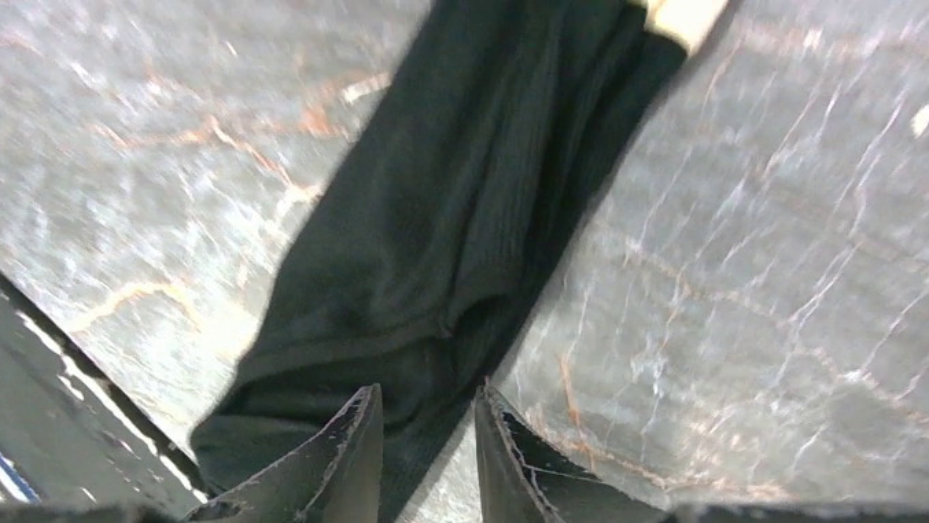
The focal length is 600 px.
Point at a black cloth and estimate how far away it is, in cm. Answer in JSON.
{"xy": [533, 76], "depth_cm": 16.7}
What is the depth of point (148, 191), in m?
0.239
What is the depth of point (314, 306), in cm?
20.1
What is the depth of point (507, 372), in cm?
19.0
